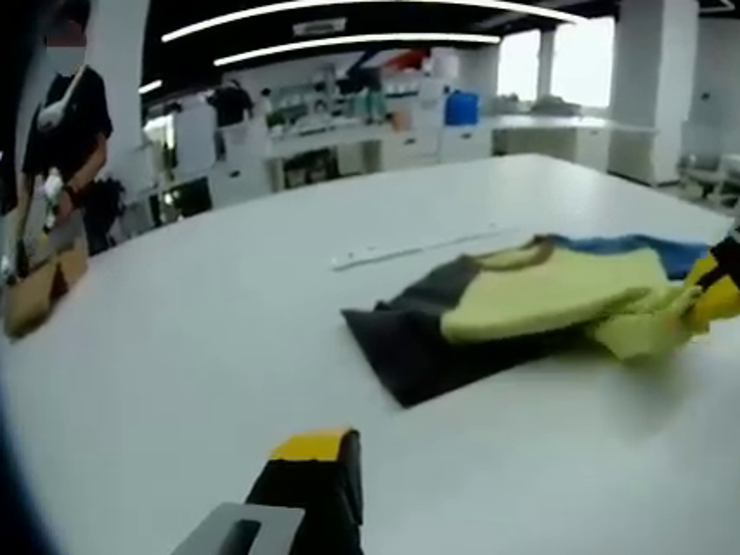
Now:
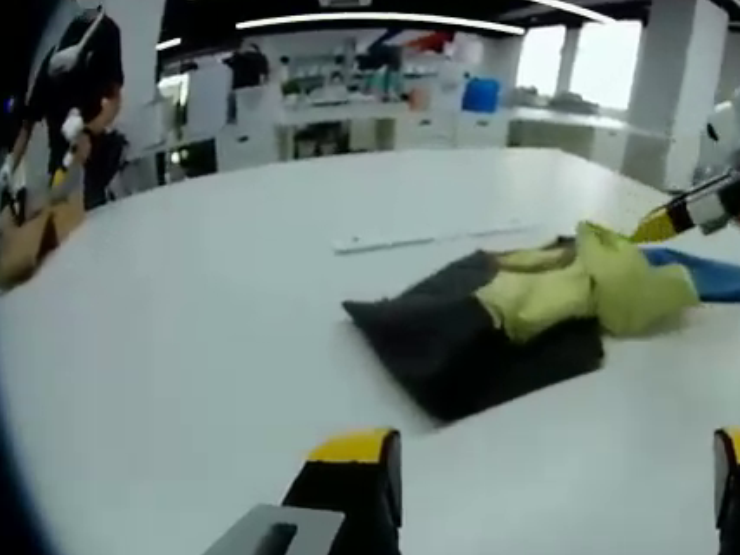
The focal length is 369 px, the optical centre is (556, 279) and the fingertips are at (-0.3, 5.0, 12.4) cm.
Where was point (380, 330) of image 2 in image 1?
[373, 333]
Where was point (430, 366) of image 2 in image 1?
[422, 363]
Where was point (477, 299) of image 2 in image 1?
[461, 298]
